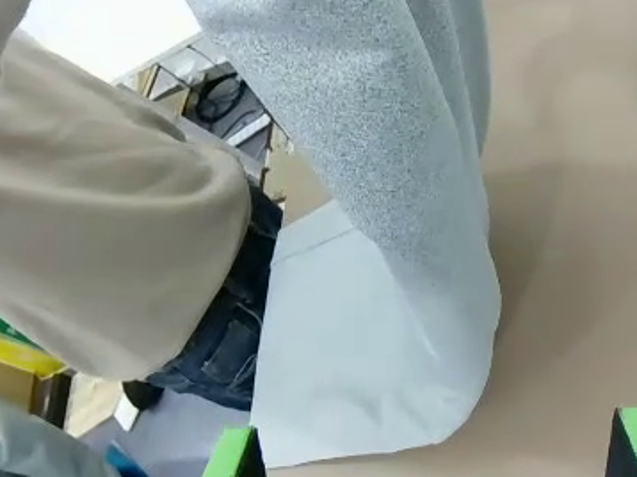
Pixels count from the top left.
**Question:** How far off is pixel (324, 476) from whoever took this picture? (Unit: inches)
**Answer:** 21.7 inches.

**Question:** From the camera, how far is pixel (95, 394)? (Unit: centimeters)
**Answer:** 243.1 centimeters.

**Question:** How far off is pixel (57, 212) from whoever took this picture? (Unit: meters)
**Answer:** 0.577 meters.

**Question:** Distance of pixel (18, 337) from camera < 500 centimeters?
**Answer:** Yes.

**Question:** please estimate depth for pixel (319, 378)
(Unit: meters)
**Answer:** 0.600 meters.

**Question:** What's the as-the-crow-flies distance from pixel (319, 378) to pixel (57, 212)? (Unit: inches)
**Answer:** 11.6 inches.

